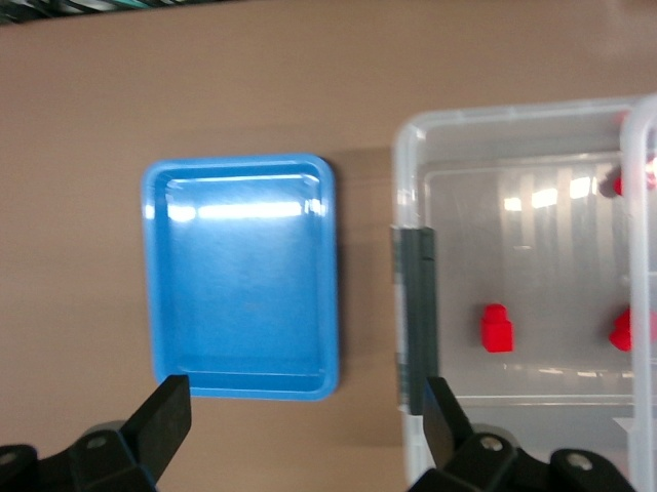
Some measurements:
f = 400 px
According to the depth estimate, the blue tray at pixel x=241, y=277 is 569 mm from the camera.
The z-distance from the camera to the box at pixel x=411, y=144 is 364 mm.
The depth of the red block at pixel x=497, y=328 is 494 mm.
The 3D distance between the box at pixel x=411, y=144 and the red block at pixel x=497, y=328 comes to 270 mm.
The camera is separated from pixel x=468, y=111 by 357 mm.
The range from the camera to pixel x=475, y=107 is 513 mm.
